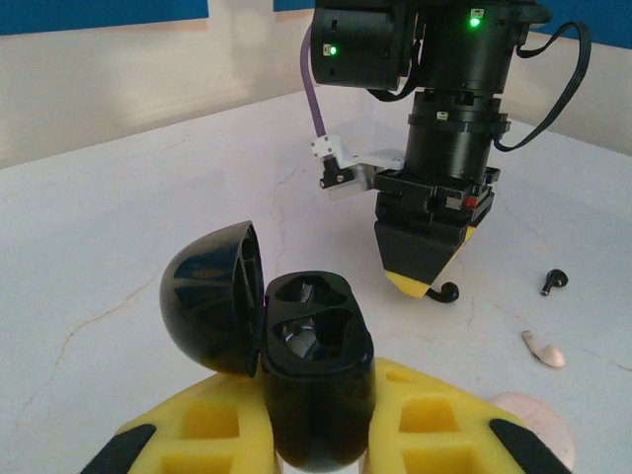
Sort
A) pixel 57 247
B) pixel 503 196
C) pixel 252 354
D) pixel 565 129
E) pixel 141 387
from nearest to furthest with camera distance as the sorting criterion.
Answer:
1. pixel 252 354
2. pixel 141 387
3. pixel 57 247
4. pixel 503 196
5. pixel 565 129

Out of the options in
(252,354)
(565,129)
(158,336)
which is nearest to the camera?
(252,354)

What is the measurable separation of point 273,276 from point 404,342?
11.9 cm

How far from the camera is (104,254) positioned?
33.8cm

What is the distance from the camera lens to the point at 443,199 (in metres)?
0.248

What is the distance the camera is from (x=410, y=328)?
292 mm

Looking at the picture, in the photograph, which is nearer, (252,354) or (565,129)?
(252,354)

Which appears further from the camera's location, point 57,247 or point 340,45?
point 57,247

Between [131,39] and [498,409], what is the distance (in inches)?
23.39

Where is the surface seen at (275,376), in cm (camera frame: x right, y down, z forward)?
(-0.7, 2.4, 6.6)

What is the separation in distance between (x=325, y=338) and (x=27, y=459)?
0.224m

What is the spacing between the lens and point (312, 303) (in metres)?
0.086

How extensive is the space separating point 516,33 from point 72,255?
1.232 ft

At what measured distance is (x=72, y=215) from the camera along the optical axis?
37.9 cm

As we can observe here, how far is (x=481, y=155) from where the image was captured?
25.5 centimetres

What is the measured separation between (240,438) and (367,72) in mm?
236

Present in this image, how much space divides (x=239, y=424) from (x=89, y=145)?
22.42 inches

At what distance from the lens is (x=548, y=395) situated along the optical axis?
0.254 meters

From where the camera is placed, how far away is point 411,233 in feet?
0.871

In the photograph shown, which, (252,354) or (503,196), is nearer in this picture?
(252,354)

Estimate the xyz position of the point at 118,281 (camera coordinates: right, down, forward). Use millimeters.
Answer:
(-161, 38, 313)

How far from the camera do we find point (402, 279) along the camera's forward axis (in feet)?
0.932

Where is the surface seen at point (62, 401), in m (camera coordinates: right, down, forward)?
(-0.154, 0.101, 0.233)
